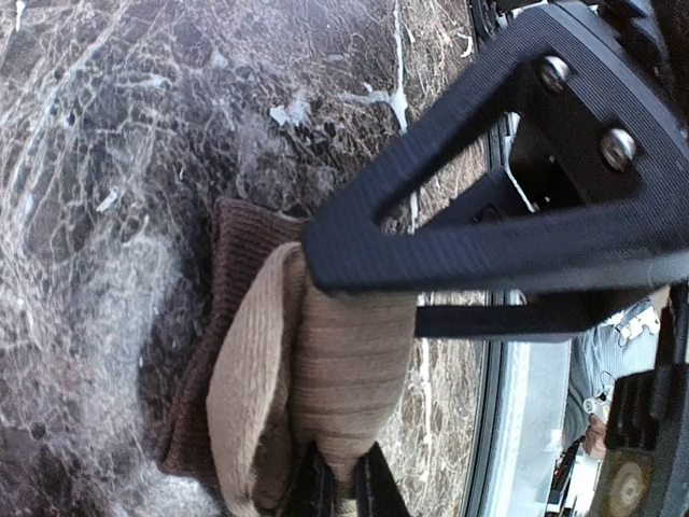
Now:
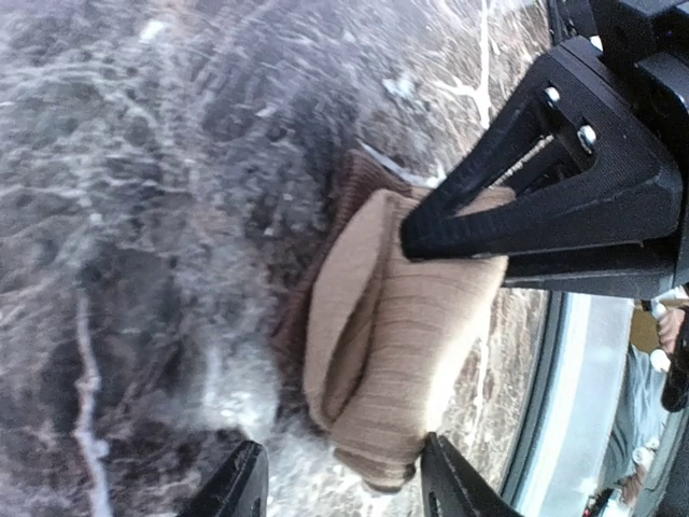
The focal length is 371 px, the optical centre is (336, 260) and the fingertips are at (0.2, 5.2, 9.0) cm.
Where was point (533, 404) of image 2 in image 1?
[486, 411]
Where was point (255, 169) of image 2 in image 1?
[107, 288]
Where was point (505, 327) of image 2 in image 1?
[447, 355]
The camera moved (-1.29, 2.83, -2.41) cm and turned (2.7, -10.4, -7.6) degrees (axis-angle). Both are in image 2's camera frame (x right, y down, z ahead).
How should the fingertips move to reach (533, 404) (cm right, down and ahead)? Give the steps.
Match in image 1: (486, 411)
Lens distortion: significant, but it mostly cancels in the depth
Corrected for the turn = (486, 411) rotated by (-2.7, 10.4, 7.6) degrees = (550, 473)
Disparity in y = 473 - 404 = 69 px
Pixels from centre = 473 - 260 = 213 px
Depth = (focal length × move down - pixels from centre × move ahead) / disparity = (371 × 2.83 - 213 × (-2.41)) / 69 = (1049.93 - (-513.33)) / 69 = 1563.26 / 69 = 22.7 cm
Right of the camera ≈ 14.3 cm
Down from the camera ≈ 10.4 cm
From the fingertips = (right, down, depth) - fingertips = (14.3, 10.4, 22.7) - (0.2, 5.2, 9.0) = (14.1, 5.2, 13.7) cm
Would closing now pinch that exact spot? no
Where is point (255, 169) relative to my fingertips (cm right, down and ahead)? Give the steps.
Match in image 1: (107, 288)
Lens distortion: significant, but it mostly cancels in the depth
Corrected for the turn = (107, 288) rotated by (-2.7, 10.4, 7.6) degrees = (188, 279)
Disparity in y = 279 - 169 = 110 px
Pixels from centre = 279 - 260 = 19 px
Depth = (focal length × move down - pixels from centre × move ahead) / disparity = (371 × 2.83 - 19 × (-2.41)) / 110 = (1049.93 - (-45.79)) / 110 = 1095.72 / 110 = 10.0 cm
Right of the camera = (x - centre x) × depth / focal length = (255 - 336) × 10.0 / 371 = -2.2 cm
Down from the camera = (y - centre y) × depth / focal length = (169 - 260) × 10.0 / 371 = -2.5 cm
From the fingertips = (right, down, depth) - fingertips = (-2.2, -2.5, 10.0) - (0.2, 5.2, 9.0) = (-2.4, -7.7, 1.0) cm
Would closing now pinch that exact spot? no
